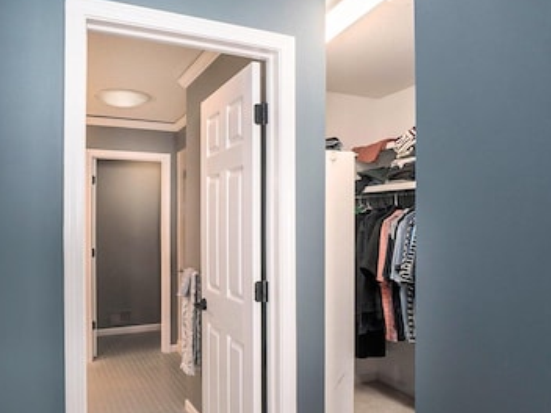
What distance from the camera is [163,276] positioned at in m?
4.62

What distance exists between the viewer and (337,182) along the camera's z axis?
227 centimetres

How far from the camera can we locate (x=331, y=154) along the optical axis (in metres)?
2.26

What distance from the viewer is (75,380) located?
134 centimetres

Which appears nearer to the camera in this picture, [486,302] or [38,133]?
[486,302]

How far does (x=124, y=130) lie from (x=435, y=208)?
412cm

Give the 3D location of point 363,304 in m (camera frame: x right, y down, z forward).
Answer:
(0.62, 0.71, 2.97)

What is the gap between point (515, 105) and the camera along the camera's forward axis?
3.13 feet

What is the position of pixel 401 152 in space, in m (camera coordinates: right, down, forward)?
(0.90, -0.38, 3.10)

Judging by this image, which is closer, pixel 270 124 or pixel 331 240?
pixel 270 124

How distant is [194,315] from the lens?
2643 mm

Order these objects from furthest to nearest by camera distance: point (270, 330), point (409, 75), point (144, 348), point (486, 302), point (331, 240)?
point (144, 348), point (409, 75), point (331, 240), point (270, 330), point (486, 302)

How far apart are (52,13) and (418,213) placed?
52.2 inches

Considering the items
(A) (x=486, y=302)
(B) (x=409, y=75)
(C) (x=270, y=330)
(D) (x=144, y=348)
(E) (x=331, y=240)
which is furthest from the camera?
(D) (x=144, y=348)

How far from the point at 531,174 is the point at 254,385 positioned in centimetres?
138

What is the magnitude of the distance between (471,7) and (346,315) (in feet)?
5.16

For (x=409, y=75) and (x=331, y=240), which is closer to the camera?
(x=331, y=240)

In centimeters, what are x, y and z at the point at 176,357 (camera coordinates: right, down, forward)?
(-108, 164, 438)

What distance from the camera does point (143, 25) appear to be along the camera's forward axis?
1522 millimetres

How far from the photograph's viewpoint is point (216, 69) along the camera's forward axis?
105 inches

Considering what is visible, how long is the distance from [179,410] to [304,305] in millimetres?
1901

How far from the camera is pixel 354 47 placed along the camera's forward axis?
2867 millimetres

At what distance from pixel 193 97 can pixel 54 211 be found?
1915 mm
